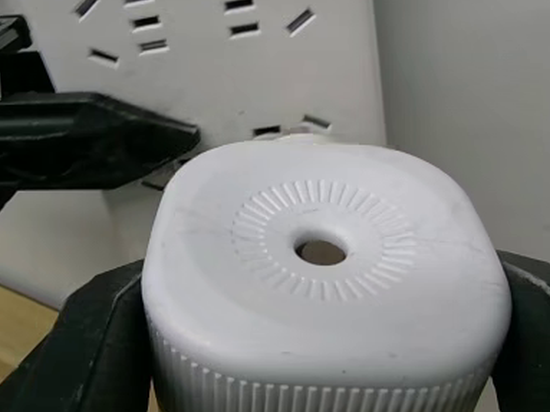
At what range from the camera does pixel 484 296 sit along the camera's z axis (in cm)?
8.0

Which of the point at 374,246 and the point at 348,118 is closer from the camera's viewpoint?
the point at 374,246

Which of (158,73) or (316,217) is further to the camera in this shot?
(158,73)

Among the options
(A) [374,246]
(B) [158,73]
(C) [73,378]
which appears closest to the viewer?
(C) [73,378]

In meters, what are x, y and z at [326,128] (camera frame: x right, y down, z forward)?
(0.014, -0.022, 0.158)

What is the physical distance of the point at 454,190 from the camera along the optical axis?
0.335ft

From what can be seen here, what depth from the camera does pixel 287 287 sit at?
79 mm

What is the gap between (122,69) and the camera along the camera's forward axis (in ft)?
0.50

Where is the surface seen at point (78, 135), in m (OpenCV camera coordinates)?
(-0.050, -0.018, 0.140)

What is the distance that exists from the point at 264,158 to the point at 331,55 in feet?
0.17

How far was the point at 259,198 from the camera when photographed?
0.10 metres

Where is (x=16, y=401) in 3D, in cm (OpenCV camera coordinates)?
(-2.9, 2.2, 6.2)

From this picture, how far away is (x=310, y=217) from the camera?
0.10 metres

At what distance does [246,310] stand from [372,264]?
2.2 cm

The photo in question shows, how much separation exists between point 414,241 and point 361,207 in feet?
0.04

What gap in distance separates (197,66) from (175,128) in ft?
0.06

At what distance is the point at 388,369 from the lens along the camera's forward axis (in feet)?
0.23

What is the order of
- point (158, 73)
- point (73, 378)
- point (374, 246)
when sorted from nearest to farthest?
point (73, 378) < point (374, 246) < point (158, 73)

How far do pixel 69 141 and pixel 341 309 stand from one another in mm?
94

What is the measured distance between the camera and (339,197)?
0.328 feet

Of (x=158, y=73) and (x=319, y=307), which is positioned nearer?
(x=319, y=307)

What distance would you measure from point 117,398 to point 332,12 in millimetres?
106

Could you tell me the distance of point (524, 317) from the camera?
81 mm
